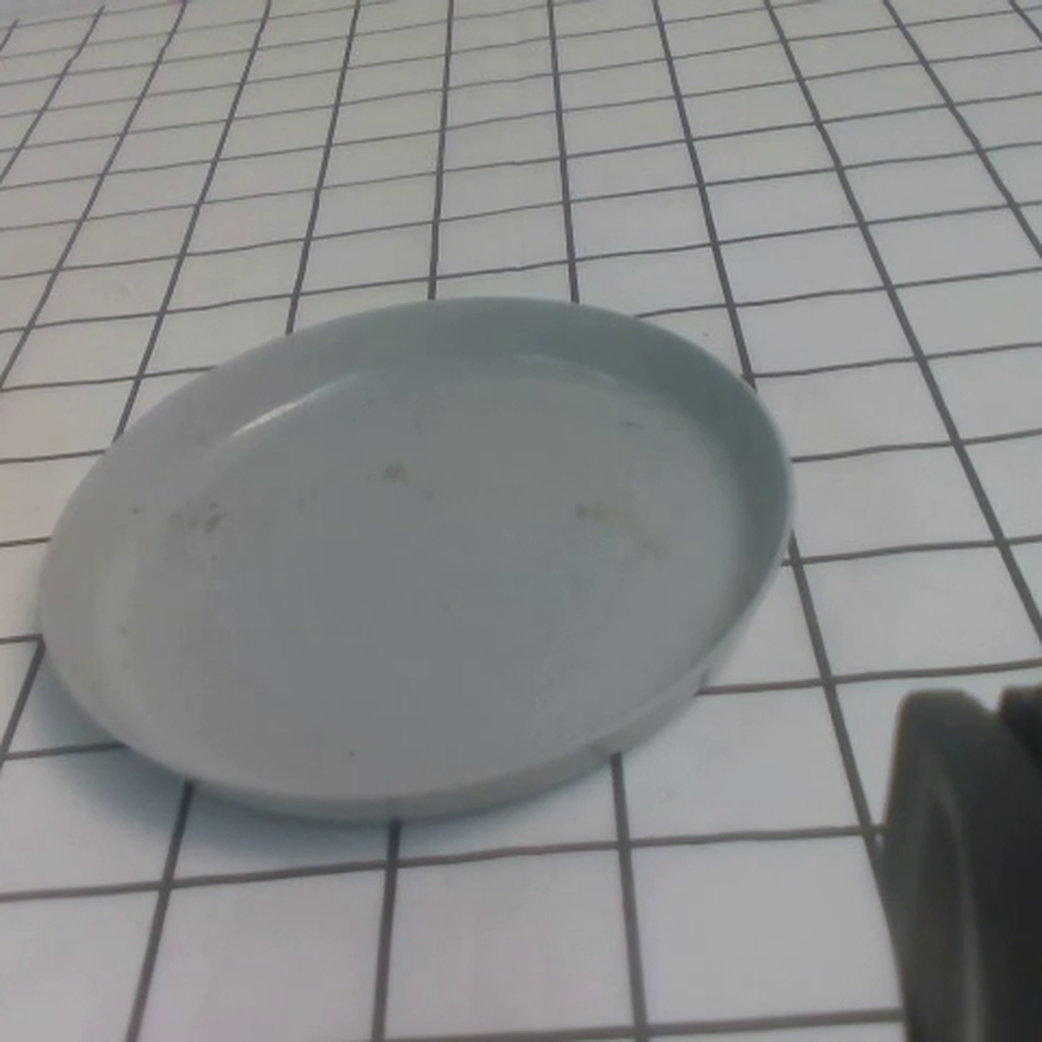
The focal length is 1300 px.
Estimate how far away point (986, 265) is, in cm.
41.3
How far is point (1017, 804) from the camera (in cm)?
9.3
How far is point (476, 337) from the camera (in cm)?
39.9
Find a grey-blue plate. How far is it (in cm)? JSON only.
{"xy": [426, 552], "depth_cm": 33.9}
